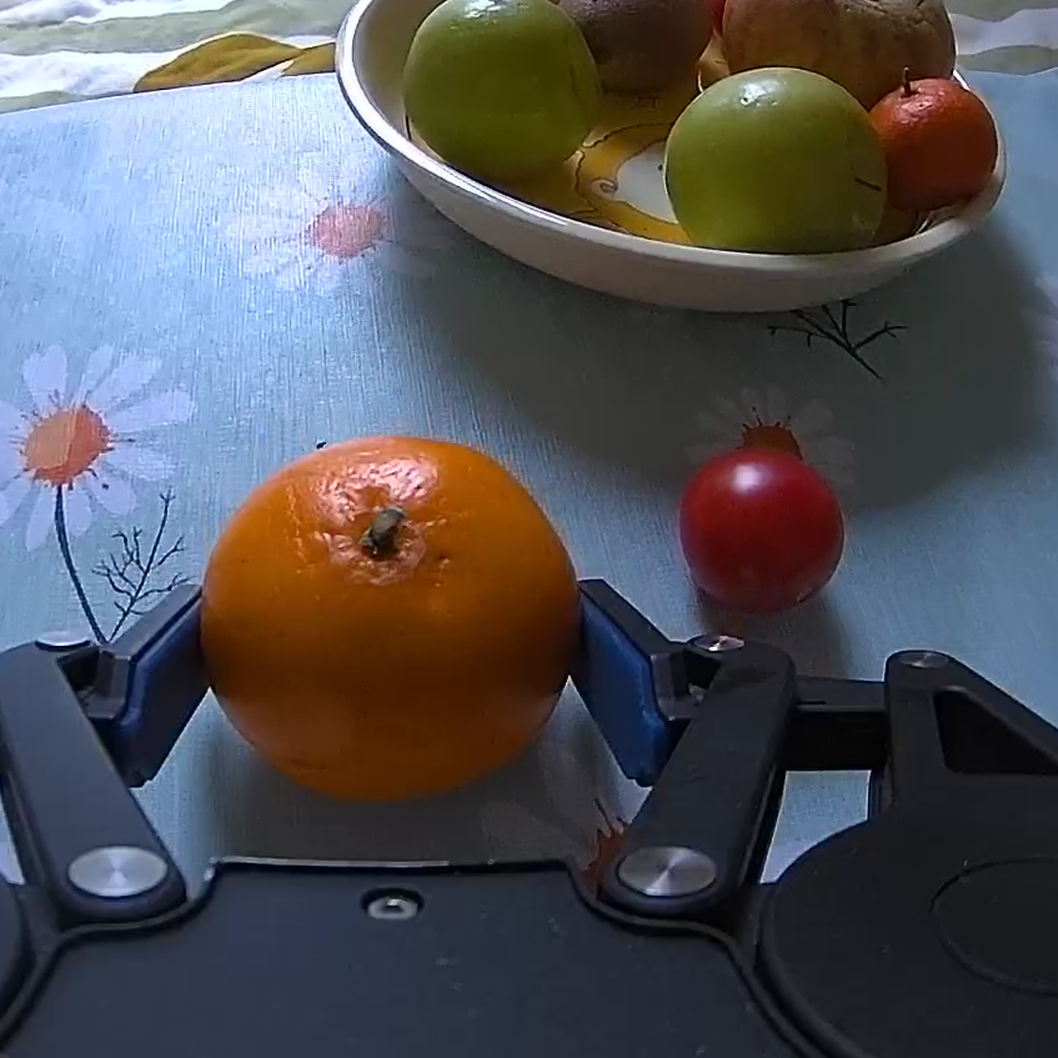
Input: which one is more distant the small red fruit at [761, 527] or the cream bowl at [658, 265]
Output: The cream bowl is farther.
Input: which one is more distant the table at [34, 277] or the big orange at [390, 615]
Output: The table is farther.
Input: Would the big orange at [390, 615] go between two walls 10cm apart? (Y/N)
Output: Y
